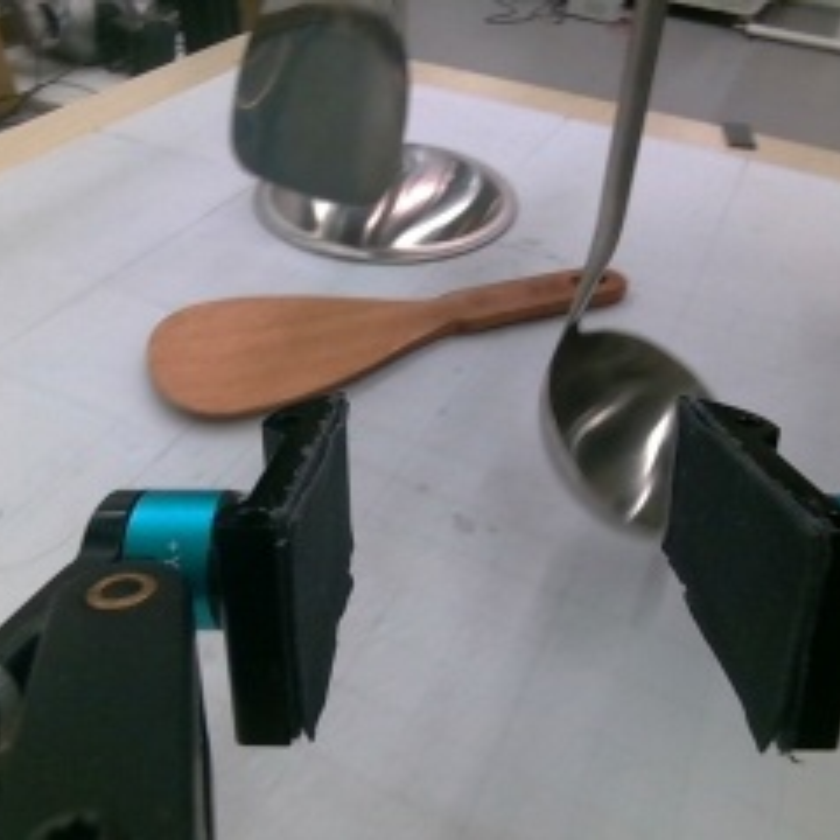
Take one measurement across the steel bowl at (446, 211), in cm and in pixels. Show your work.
Actual size: about 14.5 cm
Opposite edges: (257, 203), (516, 203)
Size in pixels = 516 - 257 = 259 px
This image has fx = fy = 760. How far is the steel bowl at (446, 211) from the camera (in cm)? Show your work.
Depth = focal length * actual size / size in pixels = 760 * 14.5 / 259 = 42.5 cm
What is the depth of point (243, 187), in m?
0.439
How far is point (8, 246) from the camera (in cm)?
37.7
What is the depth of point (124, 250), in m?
0.380
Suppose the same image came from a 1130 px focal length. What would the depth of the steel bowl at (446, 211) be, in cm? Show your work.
Depth = focal length * actual size / size in pixels = 1130 * 14.5 / 259 = 63.3 cm
